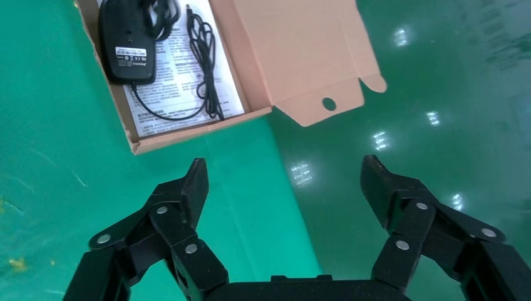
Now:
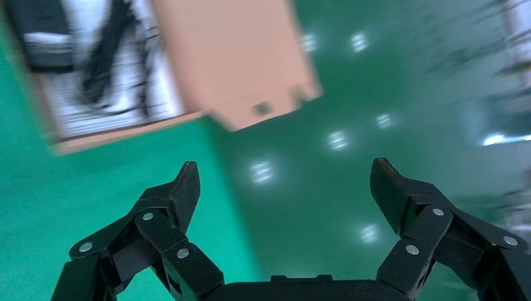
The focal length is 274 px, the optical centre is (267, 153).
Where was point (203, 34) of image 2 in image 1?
[266, 28]
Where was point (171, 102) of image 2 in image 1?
[234, 101]
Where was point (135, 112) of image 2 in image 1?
[202, 111]
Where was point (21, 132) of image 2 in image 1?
[100, 132]
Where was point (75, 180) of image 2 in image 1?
[148, 181]
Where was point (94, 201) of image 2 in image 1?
hidden
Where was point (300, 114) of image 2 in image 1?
[360, 110]
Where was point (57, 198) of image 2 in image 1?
[133, 199]
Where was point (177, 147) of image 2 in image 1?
[243, 146]
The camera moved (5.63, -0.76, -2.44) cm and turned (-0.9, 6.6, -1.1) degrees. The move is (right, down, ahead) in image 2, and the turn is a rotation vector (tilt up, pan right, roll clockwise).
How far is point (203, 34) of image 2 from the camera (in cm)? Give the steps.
In image 1: (266, 28)
Lens distortion: small
Without the rotation = (266, 28) rotated by (0.9, -6.6, 1.1) degrees = (237, 22)
Disparity in x = 237 - 203 = 34 px
Pixels from centre = 237 - 267 = -30 px
Depth = (focal length × move right - pixels from centre × move ahead) / disparity = (274 × 5.63 - (-30) × (-2.44)) / 34 = (1542.62 - 73.2) / 34 = 1469.42 / 34 = 43.2 cm
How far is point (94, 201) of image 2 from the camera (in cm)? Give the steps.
In image 1: hidden, so can't triangulate
Estimated depth ≈ 33.8 cm
